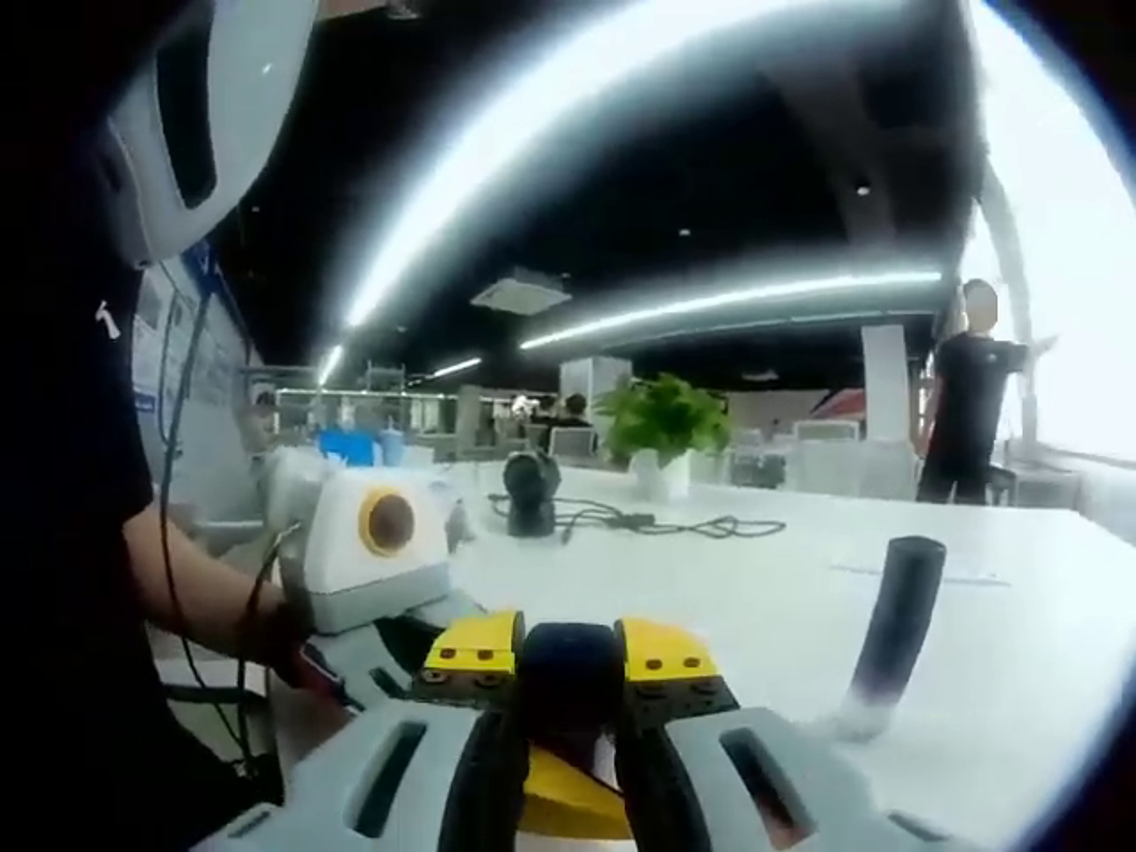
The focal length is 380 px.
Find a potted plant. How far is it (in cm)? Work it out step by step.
Pixel: (664, 418)
Edges: (629, 457), (712, 396)
Size in the image = sqrt((712 - 629)^2 + (457 - 396)^2) = 103 px
Physical size ≈ 25.0 cm
Distance = focal length * physical size / size in the image = 380 * 25.0 / 103 = 92.2 cm
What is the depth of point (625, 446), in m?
0.893
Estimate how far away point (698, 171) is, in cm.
192.8
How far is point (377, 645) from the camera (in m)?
0.115
